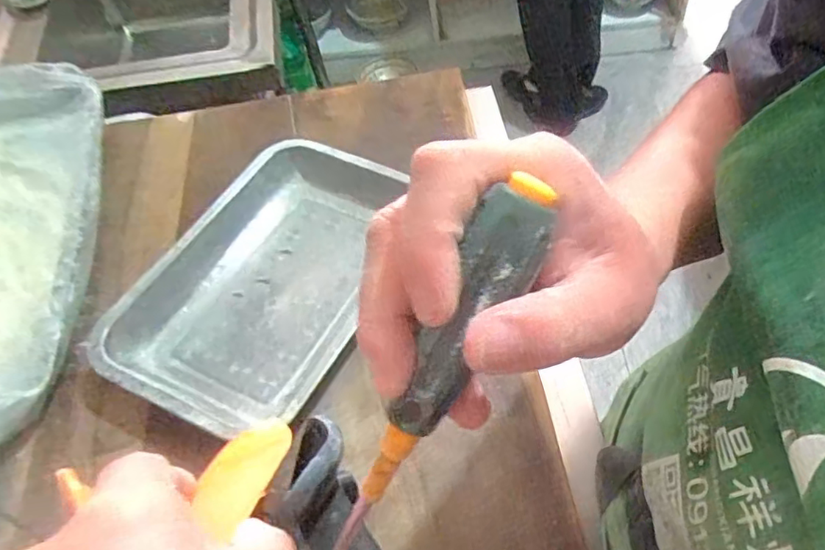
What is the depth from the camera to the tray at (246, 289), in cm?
55.8
